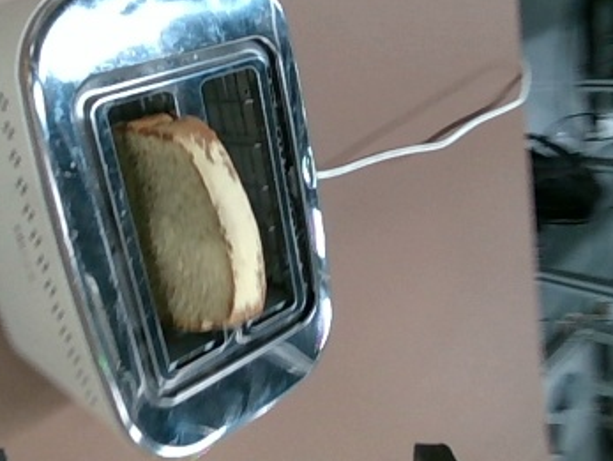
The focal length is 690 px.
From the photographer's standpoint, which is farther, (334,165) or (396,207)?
(396,207)

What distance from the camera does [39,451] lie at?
495 millimetres

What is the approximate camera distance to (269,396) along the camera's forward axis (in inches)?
15.56

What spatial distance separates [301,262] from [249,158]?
6.9cm

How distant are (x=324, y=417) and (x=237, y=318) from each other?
0.42 m

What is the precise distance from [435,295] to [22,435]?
0.48m

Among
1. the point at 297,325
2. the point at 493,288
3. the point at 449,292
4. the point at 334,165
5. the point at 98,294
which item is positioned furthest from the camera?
the point at 493,288

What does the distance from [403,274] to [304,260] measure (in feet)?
1.22

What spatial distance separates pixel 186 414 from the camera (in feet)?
1.17

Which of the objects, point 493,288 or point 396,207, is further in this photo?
point 493,288

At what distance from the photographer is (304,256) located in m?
0.40

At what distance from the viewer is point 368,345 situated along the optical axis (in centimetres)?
73.7

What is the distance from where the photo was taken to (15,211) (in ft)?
1.09

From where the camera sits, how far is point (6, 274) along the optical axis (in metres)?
0.39

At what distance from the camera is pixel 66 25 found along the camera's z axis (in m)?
0.28

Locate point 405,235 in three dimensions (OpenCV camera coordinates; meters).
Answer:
(0.106, 0.005, 0.749)

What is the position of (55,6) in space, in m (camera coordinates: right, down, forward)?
(-0.106, -0.095, 0.278)
